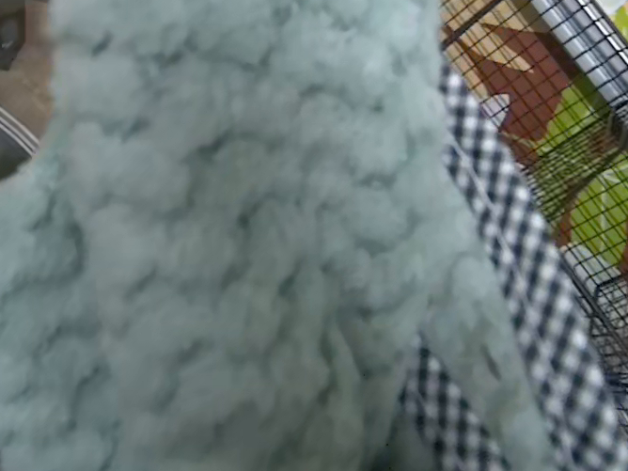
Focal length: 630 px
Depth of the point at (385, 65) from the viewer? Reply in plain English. About 2.7 in.
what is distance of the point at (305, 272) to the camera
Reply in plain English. It's 2.8 in away.
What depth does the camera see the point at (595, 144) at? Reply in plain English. 20.5 in.
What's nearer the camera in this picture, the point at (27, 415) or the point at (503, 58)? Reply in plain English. That would be the point at (27, 415).
